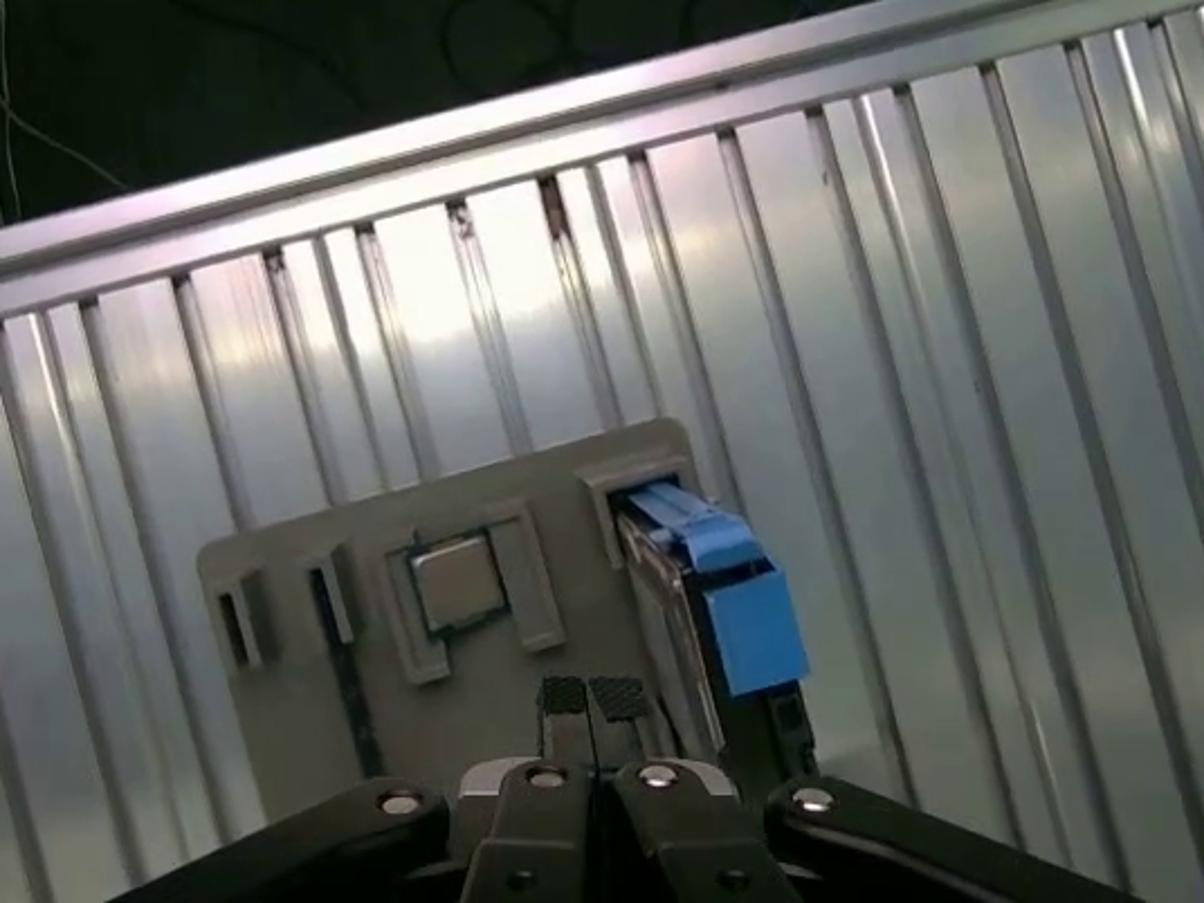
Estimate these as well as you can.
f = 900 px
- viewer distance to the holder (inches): 14
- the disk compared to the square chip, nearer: disk
